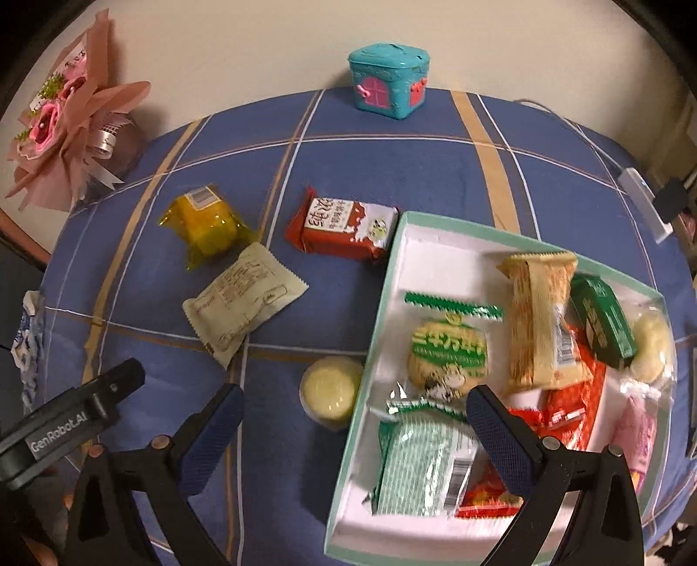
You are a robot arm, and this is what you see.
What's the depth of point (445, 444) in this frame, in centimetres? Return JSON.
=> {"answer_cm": 12.4}
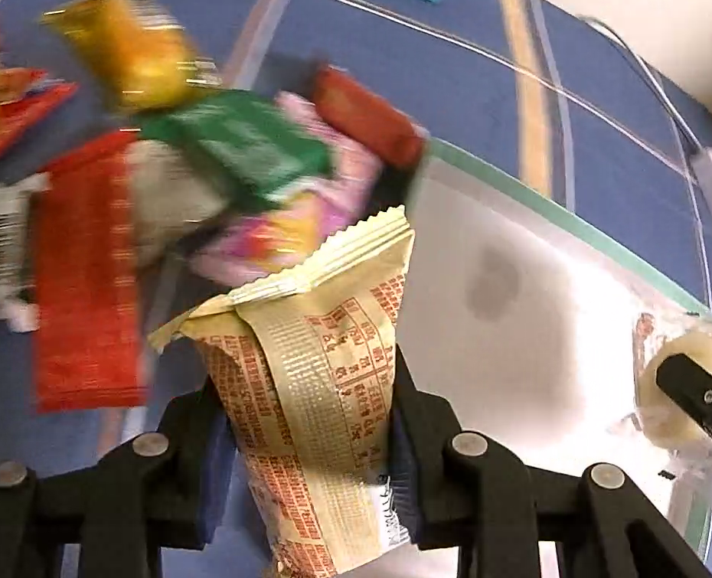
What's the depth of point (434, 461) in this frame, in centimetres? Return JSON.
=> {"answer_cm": 8.1}
